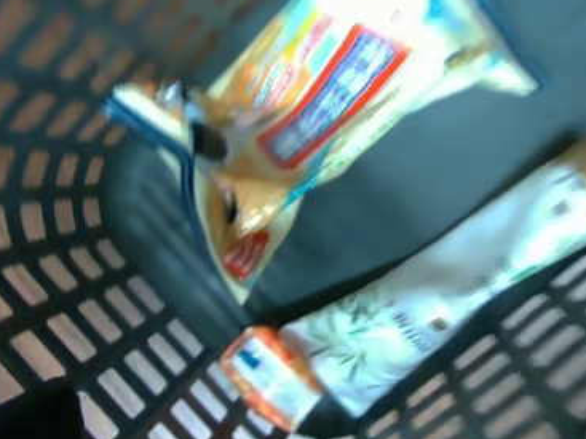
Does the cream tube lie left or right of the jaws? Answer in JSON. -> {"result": "right"}
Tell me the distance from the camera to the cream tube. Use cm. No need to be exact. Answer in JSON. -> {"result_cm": 30}
